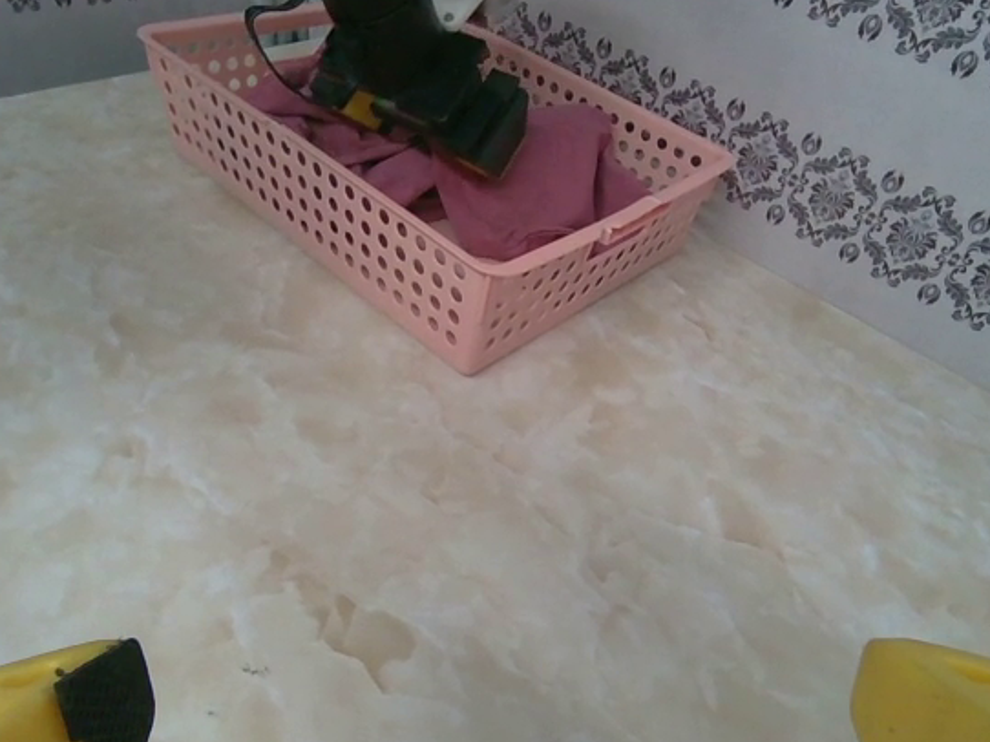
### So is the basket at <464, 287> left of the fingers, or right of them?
For alignment with the basket at <464, 287>, the direction of travel is left.

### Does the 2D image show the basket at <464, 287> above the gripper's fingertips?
Yes.

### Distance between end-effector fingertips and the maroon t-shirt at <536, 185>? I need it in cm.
Measured from the fingertips, the maroon t-shirt at <536, 185> is 43.4 centimetres away.

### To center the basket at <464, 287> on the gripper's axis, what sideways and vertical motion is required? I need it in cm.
The sideways and vertical offset from the gripper's axis to the basket at <464, 287> is 1.7 centimetres to the left and 3.3 centimetres down.

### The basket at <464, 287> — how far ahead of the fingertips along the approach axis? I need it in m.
Along the tool axis, the basket at <464, 287> sits beyond the tool tip by 0.285 metres.

